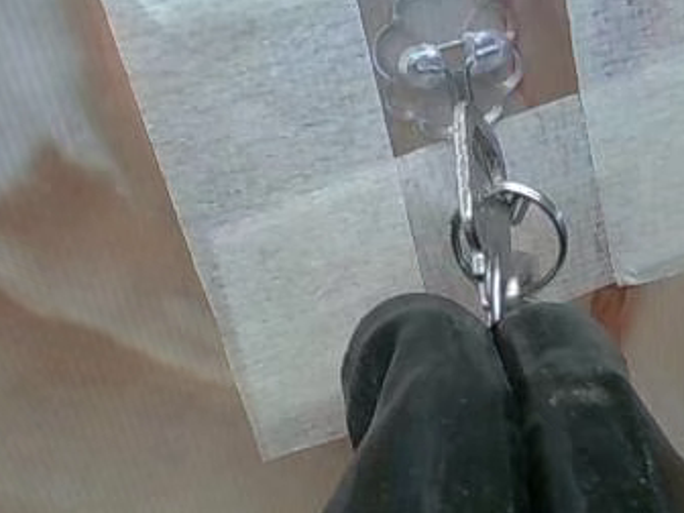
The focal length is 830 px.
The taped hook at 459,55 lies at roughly 12.0 cm from the camera.
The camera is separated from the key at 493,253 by 12.5 cm.
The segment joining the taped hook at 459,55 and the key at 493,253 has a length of 3.0 cm.
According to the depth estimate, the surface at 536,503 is 6.0 cm from the camera.
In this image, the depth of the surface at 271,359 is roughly 12.9 cm.
